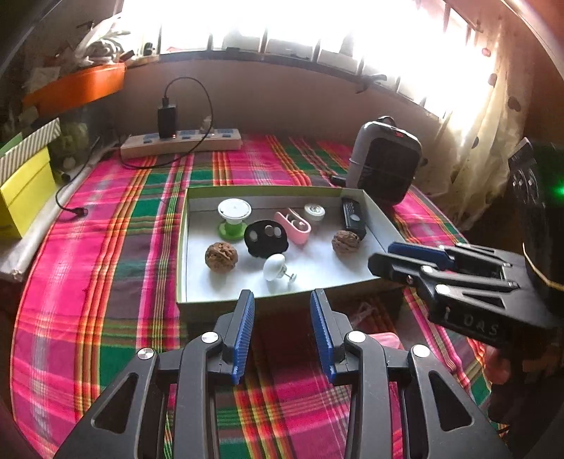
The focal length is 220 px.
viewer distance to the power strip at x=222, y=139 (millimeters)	384
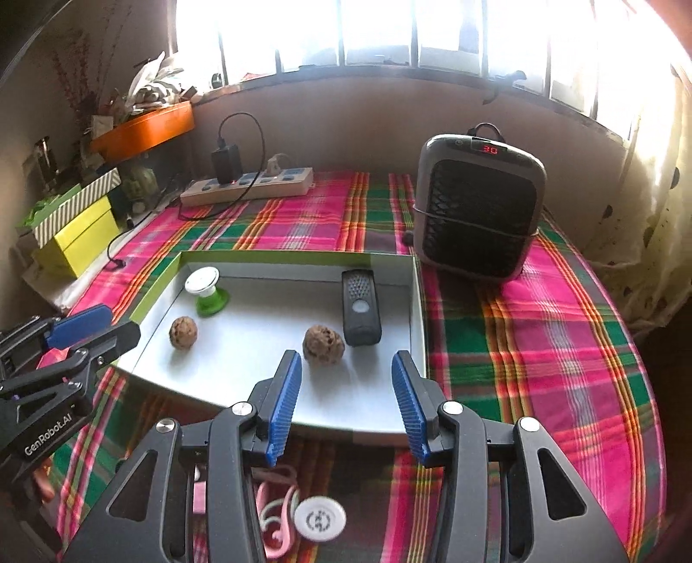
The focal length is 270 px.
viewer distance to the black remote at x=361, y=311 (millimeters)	193
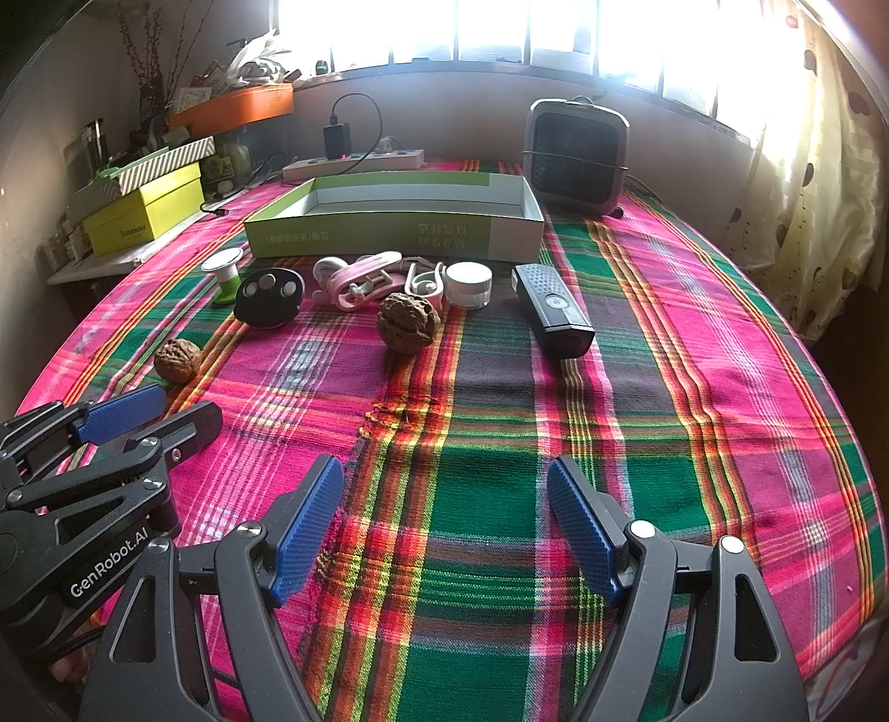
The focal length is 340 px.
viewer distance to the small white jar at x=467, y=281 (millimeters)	186
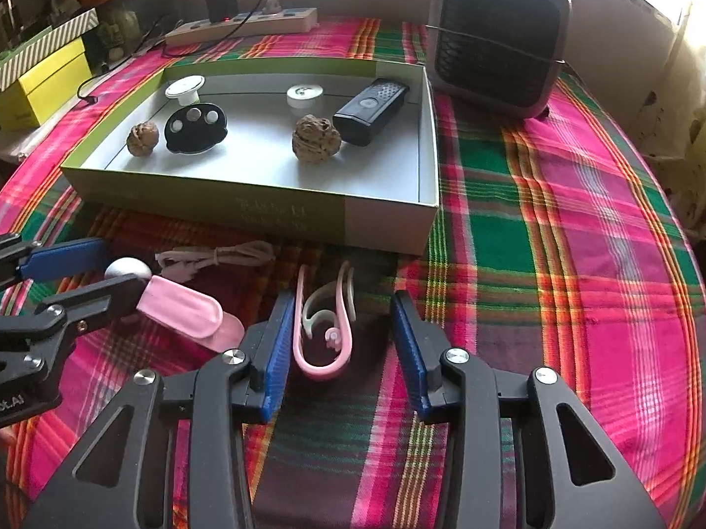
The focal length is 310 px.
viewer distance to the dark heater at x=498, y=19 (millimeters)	169
